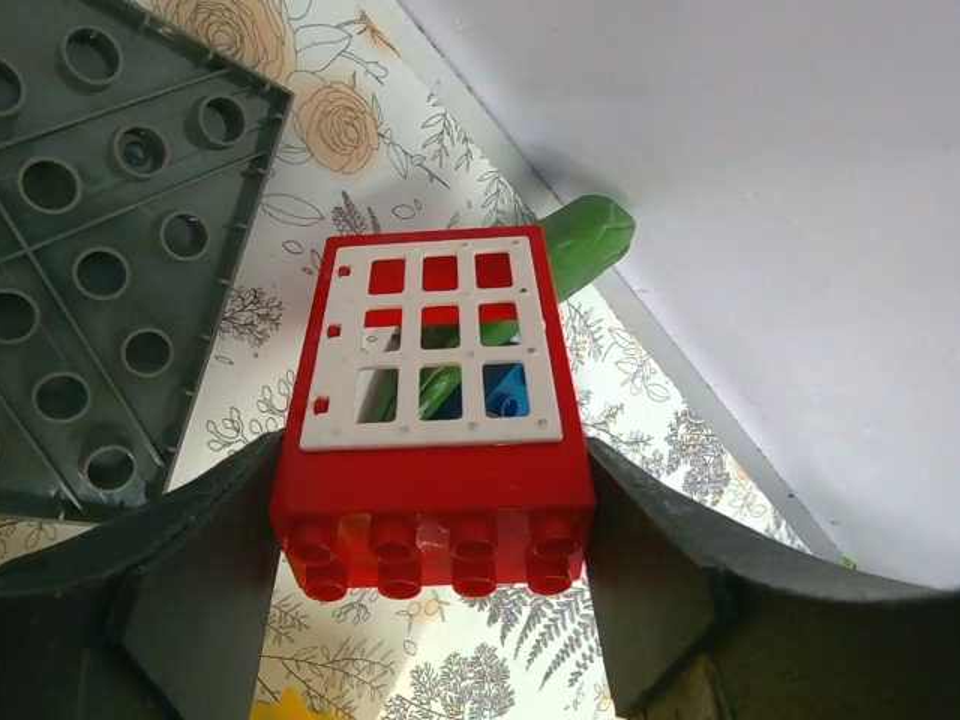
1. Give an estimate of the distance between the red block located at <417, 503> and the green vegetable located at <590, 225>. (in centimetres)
15 centimetres
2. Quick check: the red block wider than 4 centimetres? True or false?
True
